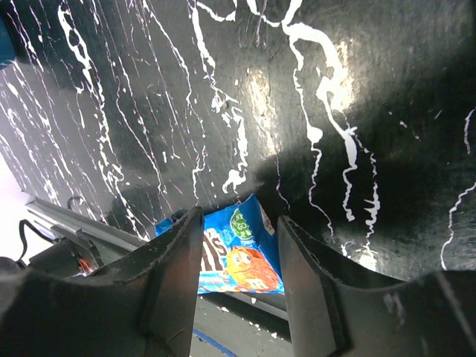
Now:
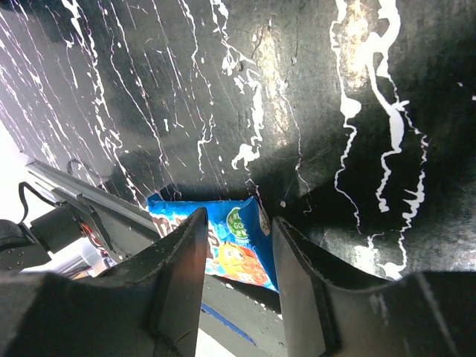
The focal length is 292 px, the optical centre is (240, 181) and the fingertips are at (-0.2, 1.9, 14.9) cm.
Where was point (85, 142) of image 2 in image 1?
[88, 177]
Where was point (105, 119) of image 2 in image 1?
[109, 154]
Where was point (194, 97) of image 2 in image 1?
[189, 131]
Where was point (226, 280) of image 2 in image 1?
[224, 302]
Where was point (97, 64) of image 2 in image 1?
[104, 106]
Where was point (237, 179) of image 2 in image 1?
[228, 202]
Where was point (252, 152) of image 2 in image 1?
[239, 177]
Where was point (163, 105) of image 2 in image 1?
[162, 140]
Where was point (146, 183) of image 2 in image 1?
[145, 212]
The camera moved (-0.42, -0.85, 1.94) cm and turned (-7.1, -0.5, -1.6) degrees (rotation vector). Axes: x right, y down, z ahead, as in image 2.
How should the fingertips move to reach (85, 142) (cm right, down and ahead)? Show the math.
In image 1: (88, 177)
Lens distortion: small
With the camera's turn undone = (88, 177) rotated by (7.1, 0.5, 1.6) degrees = (90, 136)
Shift in y = 136 - 142 = -6 px, too small to triangulate
Depth: about 29.5 cm
Right of the camera: about -15.8 cm
Down from the camera: about -4.0 cm
From the fingertips = (right, down, depth) - fingertips = (-15.8, -4.0, 29.5) - (-0.2, 1.9, 14.9) = (-15.6, -5.9, 14.6) cm
Between the fingers? no
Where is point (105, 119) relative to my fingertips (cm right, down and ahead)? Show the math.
In image 1: (109, 154)
Lens distortion: small
With the camera's turn undone = (109, 154) rotated by (7.1, 0.5, 1.6) degrees = (111, 113)
Shift in x = 111 - 105 = 6 px, too small to triangulate
Depth: about 23.2 cm
Right of the camera = (x - centre x) * depth / focal length = (105 - 240) * 23.2 / 292 = -10.7 cm
Down from the camera = (y - centre y) * depth / focal length = (119 - 181) * 23.2 / 292 = -4.9 cm
From the fingertips = (right, down, depth) - fingertips = (-10.7, -4.9, 23.2) - (-0.2, 1.9, 14.9) = (-10.5, -6.8, 8.3) cm
Between the fingers? no
